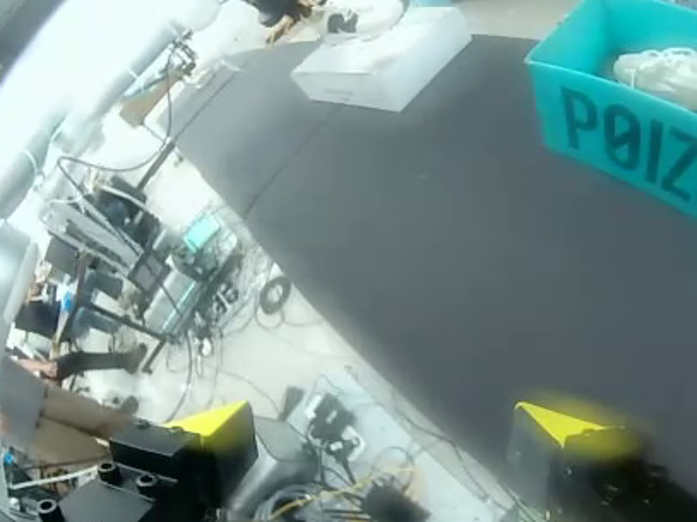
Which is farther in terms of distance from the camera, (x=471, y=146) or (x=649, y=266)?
(x=471, y=146)

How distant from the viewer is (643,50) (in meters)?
0.383

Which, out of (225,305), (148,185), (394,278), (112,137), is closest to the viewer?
(394,278)

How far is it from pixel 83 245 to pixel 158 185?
261.2 cm

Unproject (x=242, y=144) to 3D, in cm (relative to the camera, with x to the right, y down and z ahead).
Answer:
(-33.9, -36.5, 106.6)

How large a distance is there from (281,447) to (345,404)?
267 mm

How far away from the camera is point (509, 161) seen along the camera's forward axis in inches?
19.32

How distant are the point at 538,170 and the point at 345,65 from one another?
486 mm

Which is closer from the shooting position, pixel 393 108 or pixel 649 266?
pixel 649 266

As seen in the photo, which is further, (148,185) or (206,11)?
(148,185)

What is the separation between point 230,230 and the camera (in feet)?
7.366

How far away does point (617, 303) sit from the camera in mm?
319

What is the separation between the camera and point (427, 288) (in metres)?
0.471

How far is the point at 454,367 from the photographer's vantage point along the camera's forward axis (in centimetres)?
40.0

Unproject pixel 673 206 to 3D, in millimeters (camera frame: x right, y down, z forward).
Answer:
(400, -76, 310)

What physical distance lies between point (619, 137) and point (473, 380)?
0.342m

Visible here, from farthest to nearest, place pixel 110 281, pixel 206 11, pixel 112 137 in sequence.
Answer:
pixel 112 137
pixel 110 281
pixel 206 11

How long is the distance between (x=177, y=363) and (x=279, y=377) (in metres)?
0.965

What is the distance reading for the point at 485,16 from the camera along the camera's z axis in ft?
6.970

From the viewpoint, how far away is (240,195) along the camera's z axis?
88.9cm

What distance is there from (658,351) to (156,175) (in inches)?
209.73

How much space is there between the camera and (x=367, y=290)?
1.727 feet

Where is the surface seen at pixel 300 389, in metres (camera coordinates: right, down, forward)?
(-0.210, 0.536, 1.449)
